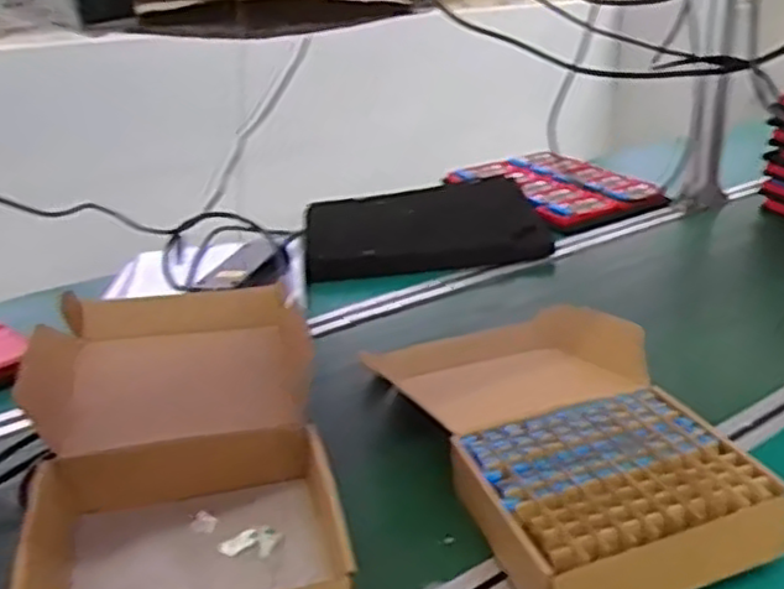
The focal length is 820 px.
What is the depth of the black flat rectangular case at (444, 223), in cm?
120.0
